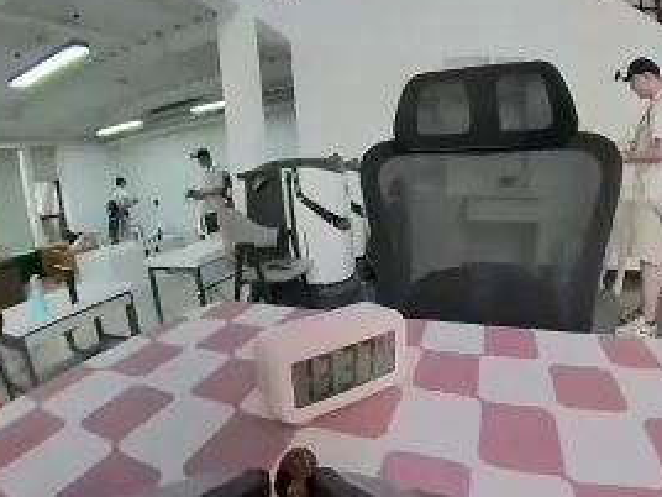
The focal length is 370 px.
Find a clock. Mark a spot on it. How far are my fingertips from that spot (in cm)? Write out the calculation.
Where the fingertips would meet: pixel (266, 460), depth ≈ 10.7 cm
Clock: pixel (322, 362), depth ≈ 31.1 cm
Forward = object depth − fingertip depth = 31.1 − 10.7 = 20.4 cm
Right of the fingertips ≈ 3.5 cm
Down from the fingertips ≈ 1.3 cm
Total distance = √(forward² + right² + down²) = √(20.4² + 3.5² + 1.3²) = 20.7 cm
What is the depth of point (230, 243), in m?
2.264
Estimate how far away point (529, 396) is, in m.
0.333
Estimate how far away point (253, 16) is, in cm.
280.2
